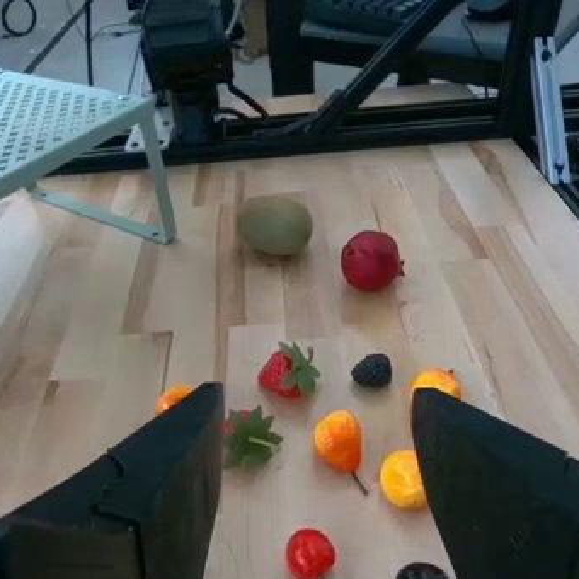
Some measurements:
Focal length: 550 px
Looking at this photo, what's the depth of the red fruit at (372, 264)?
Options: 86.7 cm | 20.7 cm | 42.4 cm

42.4 cm

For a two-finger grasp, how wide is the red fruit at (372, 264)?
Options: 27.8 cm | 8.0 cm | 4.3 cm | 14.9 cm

4.3 cm

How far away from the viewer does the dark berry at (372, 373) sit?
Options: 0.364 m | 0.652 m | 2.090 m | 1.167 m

0.364 m

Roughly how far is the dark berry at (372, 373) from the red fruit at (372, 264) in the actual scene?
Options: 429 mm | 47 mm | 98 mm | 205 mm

98 mm

